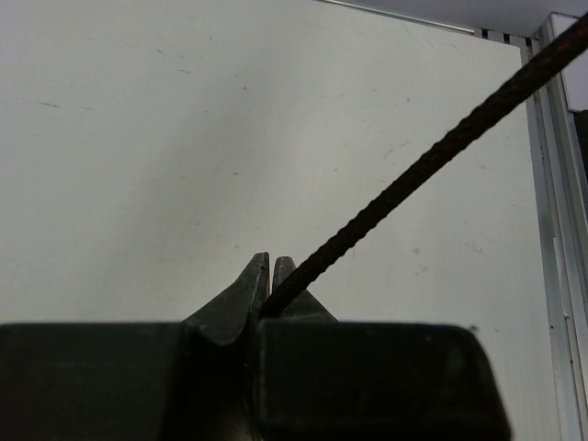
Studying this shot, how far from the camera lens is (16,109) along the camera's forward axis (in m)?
0.343

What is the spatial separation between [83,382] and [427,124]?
1.293 feet

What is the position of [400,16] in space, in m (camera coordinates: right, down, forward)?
(0.156, -0.287, 0.493)

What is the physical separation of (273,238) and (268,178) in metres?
0.060

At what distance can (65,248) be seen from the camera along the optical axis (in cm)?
27.6

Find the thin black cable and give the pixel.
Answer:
[413,175]

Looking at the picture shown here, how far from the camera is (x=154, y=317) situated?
255 millimetres

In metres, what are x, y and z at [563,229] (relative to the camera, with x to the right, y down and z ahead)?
(0.256, 0.005, 0.330)

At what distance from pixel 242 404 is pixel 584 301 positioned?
0.335 metres

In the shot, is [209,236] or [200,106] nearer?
[209,236]

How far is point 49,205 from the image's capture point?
11.57 inches

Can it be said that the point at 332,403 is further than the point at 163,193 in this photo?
No

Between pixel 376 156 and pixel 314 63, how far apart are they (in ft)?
0.470

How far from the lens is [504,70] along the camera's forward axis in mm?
426

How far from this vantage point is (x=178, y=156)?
12.93 inches

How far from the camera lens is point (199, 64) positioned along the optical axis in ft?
1.290

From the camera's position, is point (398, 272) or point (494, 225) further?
point (494, 225)

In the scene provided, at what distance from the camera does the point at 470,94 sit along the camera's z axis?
0.399m
